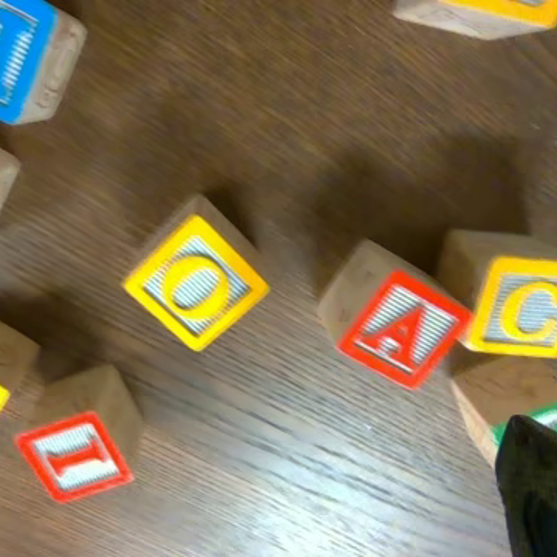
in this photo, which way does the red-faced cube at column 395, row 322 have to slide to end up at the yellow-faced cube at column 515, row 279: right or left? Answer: right
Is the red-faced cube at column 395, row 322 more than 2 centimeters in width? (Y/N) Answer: Y
